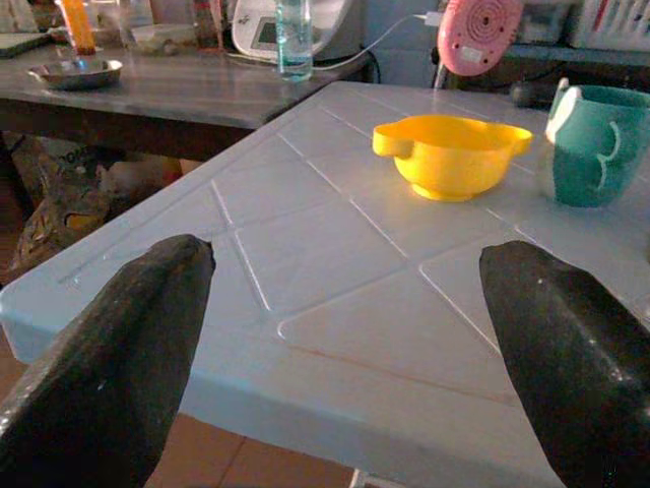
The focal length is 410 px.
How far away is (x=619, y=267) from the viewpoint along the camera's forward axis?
275 mm

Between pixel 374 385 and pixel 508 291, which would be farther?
pixel 374 385

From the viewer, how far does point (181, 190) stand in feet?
1.173

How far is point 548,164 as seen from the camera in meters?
0.355

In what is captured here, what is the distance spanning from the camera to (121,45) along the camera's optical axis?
1136 millimetres

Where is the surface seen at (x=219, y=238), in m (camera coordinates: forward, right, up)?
(0.290, -0.075, 0.000)

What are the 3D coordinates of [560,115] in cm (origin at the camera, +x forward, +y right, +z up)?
(33.7, 19.3, 10.1)

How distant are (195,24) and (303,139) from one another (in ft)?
2.584

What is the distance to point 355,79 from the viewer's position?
97.2cm

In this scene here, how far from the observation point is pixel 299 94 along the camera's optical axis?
0.684m

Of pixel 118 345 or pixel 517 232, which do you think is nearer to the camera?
pixel 118 345

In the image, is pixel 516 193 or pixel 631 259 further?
pixel 516 193

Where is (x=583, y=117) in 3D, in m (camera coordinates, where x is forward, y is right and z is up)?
(0.318, 0.200, 0.093)

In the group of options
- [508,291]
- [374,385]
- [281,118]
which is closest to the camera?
[508,291]

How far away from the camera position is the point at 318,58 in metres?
0.896

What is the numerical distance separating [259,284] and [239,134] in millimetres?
397

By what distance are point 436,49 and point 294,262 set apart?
65.7cm

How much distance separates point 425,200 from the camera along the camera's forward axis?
352mm

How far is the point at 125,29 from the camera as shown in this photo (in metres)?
1.092

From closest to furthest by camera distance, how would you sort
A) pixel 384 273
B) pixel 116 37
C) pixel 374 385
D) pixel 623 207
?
pixel 374 385 → pixel 384 273 → pixel 623 207 → pixel 116 37

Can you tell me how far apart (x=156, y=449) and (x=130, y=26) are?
1.276 meters

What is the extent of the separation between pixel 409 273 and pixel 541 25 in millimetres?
657

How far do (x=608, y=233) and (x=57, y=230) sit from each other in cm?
151.2
